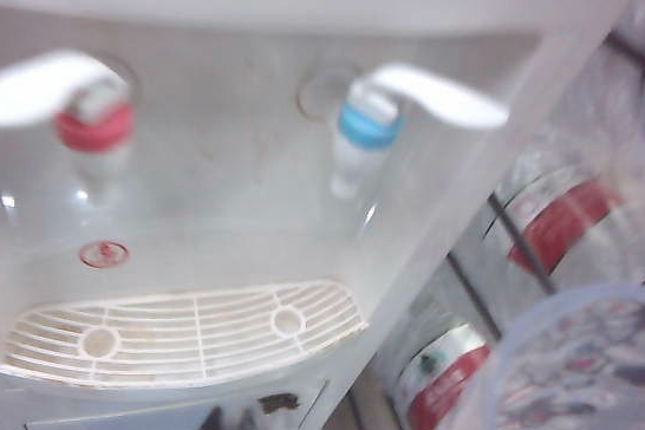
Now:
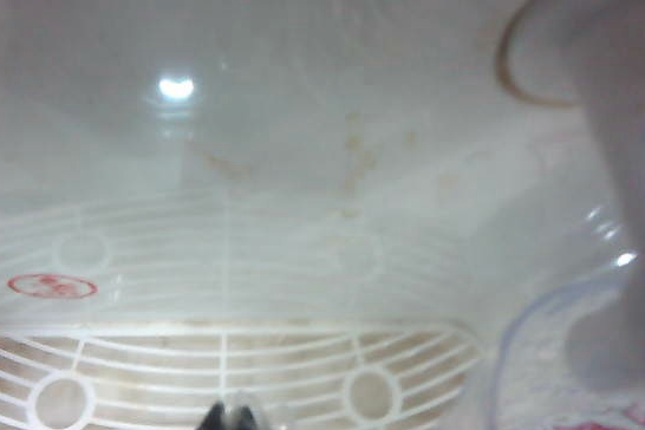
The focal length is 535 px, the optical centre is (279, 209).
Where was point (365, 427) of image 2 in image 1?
[286, 338]
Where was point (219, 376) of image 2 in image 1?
[195, 320]
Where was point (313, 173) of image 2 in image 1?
[241, 155]
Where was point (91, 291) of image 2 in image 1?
[125, 256]
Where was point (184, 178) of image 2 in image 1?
[190, 162]
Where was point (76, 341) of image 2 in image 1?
[103, 309]
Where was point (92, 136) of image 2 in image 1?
[159, 141]
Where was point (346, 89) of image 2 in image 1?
[250, 115]
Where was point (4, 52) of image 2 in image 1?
[141, 107]
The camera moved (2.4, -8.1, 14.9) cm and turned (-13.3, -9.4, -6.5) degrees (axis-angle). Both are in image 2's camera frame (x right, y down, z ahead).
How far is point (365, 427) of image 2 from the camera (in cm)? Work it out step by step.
In image 1: (286, 338)
Lens distortion: small
With the camera's turn undone = (286, 338) rotated by (13.3, 9.4, 6.5) degrees = (366, 217)
Disparity in y = 217 - 427 = -210 px
Pixels from centre = 217 - 209 = 8 px
Depth = (focal length * move down - pixels from centre * move ahead) / disparity = (535 * (-8.1) - 8 * 14.9) / (-210) = (-4333.5 - 119.2) / (-210) = -4452.7 / (-210) = 21.2 cm
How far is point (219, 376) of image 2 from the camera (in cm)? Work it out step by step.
In image 1: (195, 320)
Lens distortion: small
With the camera's turn undone = (195, 320) rotated by (13.3, 9.4, 6.5) degrees = (280, 189)
Disparity in y = 189 - 376 = -187 px
Pixels from centre = 189 - 209 = -20 px
Depth = (focal length * move down - pixels from centre * move ahead) / disparity = (535 * (-8.1) - (-20) * 14.9) / (-187) = (-4333.5 - (-298)) / (-187) = -4035.5 / (-187) = 21.6 cm
